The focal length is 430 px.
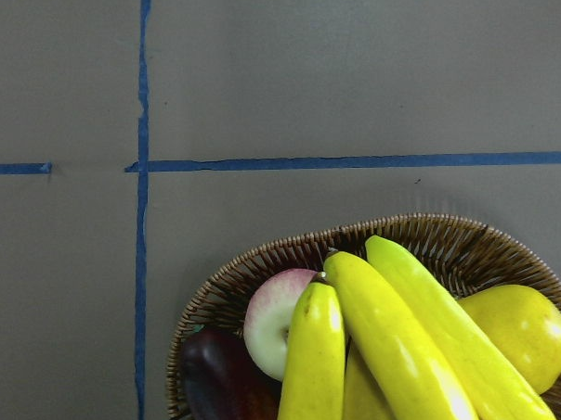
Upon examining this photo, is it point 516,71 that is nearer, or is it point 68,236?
point 516,71

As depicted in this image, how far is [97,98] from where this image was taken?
1.309 ft

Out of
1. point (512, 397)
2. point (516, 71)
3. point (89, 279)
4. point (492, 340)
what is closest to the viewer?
point (512, 397)

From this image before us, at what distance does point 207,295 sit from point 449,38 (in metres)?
0.296

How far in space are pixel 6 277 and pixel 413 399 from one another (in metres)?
0.370

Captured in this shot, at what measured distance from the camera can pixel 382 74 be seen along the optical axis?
0.372 m

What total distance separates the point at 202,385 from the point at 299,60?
278 millimetres

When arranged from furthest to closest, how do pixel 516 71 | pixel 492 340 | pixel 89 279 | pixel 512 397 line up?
pixel 89 279 > pixel 516 71 > pixel 492 340 > pixel 512 397

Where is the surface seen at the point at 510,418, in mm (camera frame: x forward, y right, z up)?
(248, 134, -122)

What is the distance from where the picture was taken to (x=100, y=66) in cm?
40.0

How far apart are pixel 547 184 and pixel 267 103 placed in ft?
0.805

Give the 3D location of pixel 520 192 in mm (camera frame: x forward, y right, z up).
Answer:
(355, 199, 15)

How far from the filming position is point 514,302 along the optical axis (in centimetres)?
28.9

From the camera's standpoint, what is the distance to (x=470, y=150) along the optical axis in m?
0.361

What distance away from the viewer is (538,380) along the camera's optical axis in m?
0.275

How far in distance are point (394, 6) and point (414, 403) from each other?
0.318 meters

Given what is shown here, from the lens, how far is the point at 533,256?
1.019 ft

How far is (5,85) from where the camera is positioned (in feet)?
1.344

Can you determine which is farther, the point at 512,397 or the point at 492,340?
the point at 492,340

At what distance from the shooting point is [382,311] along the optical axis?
262mm

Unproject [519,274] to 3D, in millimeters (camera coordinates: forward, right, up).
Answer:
(321, 180, -49)

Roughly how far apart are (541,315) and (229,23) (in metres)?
0.340

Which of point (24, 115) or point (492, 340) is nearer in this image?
point (492, 340)
